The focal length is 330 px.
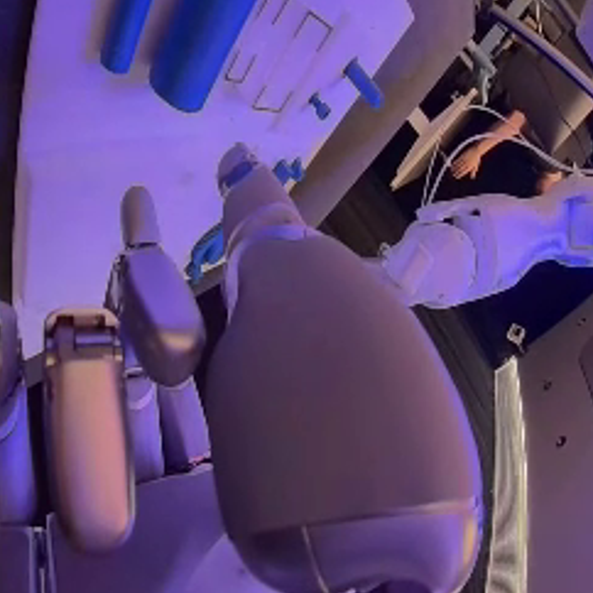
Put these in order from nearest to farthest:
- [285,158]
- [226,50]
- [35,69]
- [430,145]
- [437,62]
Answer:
[35,69] < [226,50] < [285,158] < [437,62] < [430,145]

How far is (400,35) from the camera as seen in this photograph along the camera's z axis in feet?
1.13

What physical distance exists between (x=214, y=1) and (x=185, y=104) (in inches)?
1.71

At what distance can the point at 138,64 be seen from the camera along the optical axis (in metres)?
0.14

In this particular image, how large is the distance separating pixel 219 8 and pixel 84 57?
0.209ft

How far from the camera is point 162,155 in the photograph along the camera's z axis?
0.670 ft

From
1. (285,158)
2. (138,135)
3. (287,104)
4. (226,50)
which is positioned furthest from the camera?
(285,158)

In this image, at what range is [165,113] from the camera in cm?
17.7

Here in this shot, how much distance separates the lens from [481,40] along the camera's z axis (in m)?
1.10

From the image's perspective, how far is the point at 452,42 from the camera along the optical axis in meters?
0.53

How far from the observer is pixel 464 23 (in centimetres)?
49.8

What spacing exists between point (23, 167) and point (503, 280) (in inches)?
21.03

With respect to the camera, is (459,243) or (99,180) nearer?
(99,180)

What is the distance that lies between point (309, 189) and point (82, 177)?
440 millimetres

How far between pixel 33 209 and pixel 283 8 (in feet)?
0.57

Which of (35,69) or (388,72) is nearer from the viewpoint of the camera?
(35,69)

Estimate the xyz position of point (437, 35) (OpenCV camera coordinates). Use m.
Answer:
(0.239, -0.318, 0.445)

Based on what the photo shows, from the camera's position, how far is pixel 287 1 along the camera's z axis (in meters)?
0.16

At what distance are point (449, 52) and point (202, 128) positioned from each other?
23.70 inches

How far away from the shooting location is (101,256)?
0.23 metres

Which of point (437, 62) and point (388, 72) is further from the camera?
point (437, 62)

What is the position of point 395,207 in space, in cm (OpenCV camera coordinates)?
(78.6, -54.3, 252.2)

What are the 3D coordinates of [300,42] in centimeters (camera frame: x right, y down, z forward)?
(0.8, -13.3, 19.5)
